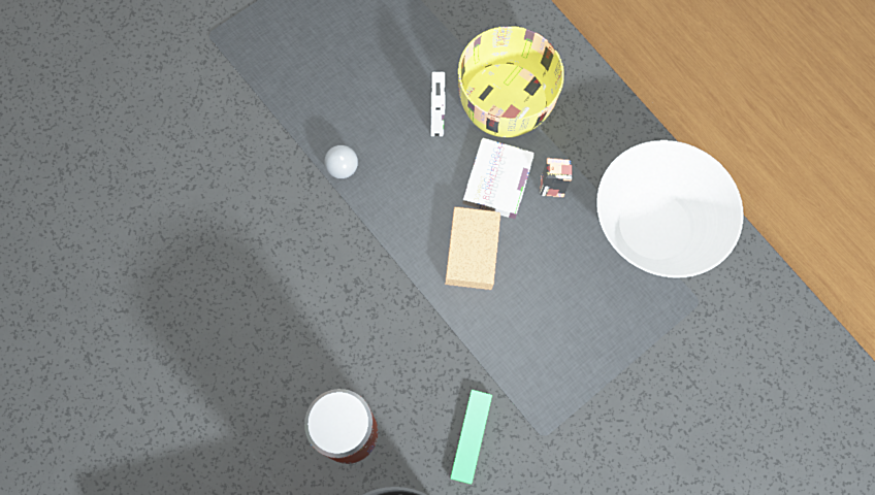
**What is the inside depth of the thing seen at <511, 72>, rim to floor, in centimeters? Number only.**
6.8

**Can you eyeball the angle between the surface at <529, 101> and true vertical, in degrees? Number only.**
90

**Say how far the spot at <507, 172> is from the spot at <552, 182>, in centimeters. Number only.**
6.1

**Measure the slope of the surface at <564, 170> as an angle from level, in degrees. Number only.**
0

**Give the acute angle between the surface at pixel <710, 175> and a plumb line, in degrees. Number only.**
31

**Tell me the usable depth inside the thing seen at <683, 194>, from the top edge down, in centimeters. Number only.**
6.2

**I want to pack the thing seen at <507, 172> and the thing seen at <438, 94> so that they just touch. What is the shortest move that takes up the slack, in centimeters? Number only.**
4.9

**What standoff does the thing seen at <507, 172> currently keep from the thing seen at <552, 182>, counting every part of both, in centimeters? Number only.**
1.6

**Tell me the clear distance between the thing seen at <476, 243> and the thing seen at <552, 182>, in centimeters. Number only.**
6.1

